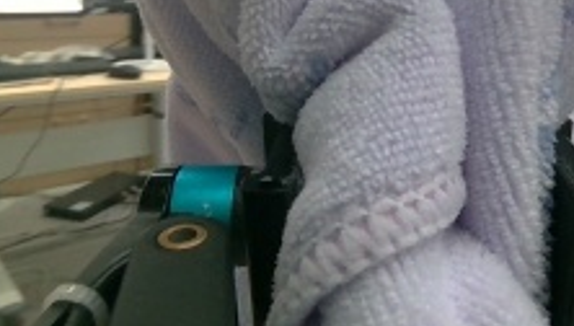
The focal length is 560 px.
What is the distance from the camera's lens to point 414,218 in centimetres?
6.4

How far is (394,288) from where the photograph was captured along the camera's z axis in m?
0.063

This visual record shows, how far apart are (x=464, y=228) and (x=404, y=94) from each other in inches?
0.80

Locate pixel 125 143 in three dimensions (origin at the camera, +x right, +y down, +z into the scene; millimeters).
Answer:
(-574, -75, 2115)

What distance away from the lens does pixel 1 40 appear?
79.49 inches

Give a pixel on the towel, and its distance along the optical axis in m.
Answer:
[417,107], 0.066 m

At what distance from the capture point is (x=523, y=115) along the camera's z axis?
0.069m

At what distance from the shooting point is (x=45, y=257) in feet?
6.604

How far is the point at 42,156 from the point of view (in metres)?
1.962

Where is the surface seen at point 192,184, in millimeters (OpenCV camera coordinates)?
(-13, 3, 83)

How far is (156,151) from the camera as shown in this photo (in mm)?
2191

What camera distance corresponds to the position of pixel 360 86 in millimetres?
69

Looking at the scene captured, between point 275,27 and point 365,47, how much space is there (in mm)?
13

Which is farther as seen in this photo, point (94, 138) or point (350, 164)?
point (94, 138)

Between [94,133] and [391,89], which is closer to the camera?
[391,89]

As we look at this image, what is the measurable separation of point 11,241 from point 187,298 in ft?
7.465

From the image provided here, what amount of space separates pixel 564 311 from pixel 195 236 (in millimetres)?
51
